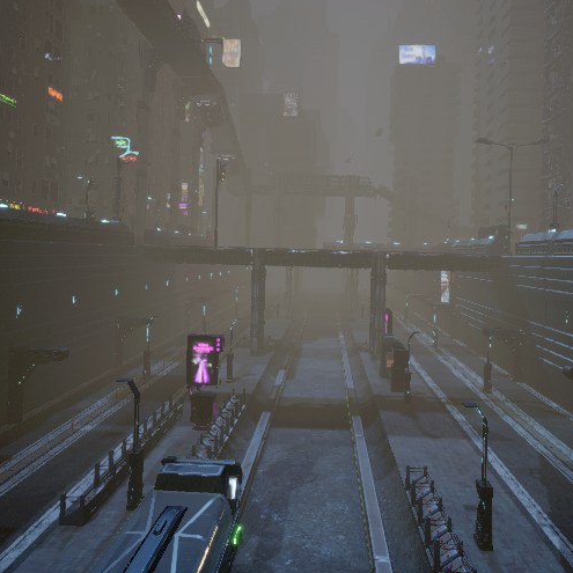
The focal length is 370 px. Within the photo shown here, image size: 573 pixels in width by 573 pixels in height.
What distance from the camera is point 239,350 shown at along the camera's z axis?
148 feet

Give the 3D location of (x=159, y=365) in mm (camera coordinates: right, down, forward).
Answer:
(-12612, 7658, 39090)

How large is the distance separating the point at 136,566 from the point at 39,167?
140ft

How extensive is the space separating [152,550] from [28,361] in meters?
21.1

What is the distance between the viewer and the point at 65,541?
16.2m

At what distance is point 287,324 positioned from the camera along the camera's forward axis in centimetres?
6123

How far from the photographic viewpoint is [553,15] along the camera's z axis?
4717 centimetres

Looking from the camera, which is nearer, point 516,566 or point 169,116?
point 516,566

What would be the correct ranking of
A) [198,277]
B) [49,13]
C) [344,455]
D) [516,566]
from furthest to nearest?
[198,277], [49,13], [344,455], [516,566]

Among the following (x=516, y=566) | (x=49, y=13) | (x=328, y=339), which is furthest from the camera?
(x=328, y=339)

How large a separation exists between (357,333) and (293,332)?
34.1 ft

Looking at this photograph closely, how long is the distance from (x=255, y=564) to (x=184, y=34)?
53289mm

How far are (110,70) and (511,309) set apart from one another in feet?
194

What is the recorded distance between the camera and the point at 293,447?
25302 millimetres

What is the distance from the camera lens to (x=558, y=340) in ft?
94.6

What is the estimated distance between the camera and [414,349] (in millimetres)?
46446

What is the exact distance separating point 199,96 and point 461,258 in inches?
2022

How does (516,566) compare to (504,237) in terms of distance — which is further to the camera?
(504,237)

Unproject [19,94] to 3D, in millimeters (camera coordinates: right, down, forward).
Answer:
(-27155, -19776, 38187)

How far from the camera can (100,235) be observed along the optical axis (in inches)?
1380

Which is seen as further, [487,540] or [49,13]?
[49,13]

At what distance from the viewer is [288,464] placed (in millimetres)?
23312

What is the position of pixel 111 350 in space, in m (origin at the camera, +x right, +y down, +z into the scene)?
(-16.81, 5.94, 38.04)
